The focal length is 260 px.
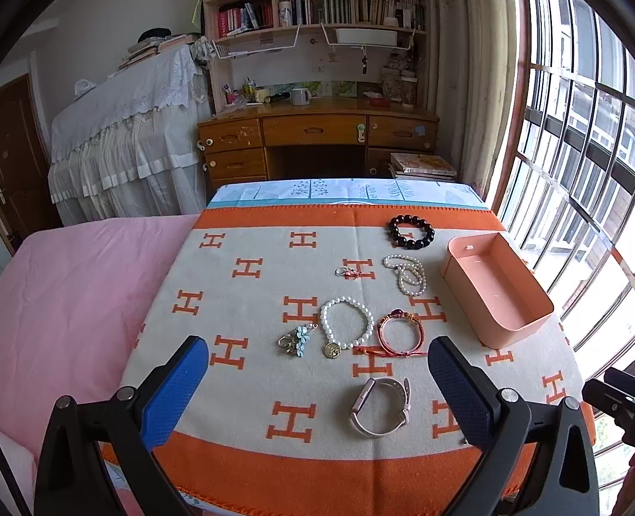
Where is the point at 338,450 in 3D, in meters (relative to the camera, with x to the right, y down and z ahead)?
(0.021, 0.191, 0.208)

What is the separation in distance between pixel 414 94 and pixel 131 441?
152.7 centimetres

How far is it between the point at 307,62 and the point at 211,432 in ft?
5.824

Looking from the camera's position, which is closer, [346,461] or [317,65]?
[346,461]

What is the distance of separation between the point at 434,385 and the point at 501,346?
0.112 m

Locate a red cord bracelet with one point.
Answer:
(400,332)

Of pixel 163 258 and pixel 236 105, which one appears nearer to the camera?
pixel 163 258

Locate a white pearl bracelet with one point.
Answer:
[346, 325]

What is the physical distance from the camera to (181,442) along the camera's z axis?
8.13 inches

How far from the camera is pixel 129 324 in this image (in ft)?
1.545

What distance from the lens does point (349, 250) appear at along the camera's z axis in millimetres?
429

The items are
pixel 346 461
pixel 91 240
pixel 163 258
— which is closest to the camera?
pixel 346 461

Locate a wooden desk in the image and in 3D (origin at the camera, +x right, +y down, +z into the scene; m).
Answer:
(317, 136), at (0.002, -0.574, 1.144)

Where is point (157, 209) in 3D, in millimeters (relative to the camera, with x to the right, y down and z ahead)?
(-953, -296, 1324)

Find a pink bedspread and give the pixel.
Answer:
(71,283)

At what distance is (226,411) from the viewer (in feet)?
0.790

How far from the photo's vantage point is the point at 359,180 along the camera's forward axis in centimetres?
62.4

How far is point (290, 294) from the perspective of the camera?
1.198ft

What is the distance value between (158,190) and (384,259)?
1.363 m

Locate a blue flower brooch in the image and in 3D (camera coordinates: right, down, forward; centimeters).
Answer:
(297, 340), at (-2.4, 9.7, 29.7)

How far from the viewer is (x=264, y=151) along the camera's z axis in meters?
1.204

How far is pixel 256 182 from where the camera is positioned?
25.25 inches

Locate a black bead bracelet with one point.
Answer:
[411,231]
